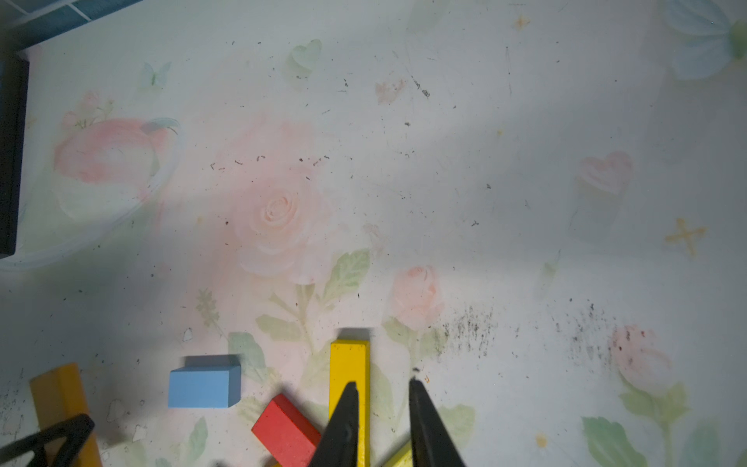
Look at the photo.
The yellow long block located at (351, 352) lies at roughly 20.7 centimeters from the camera.
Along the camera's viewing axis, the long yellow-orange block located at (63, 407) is 19.9 centimeters out.
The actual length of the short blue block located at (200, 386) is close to 6.4 centimeters.
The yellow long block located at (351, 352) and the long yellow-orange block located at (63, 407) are 22.2 centimeters apart.
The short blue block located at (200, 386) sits 22.6 centimeters from the camera.
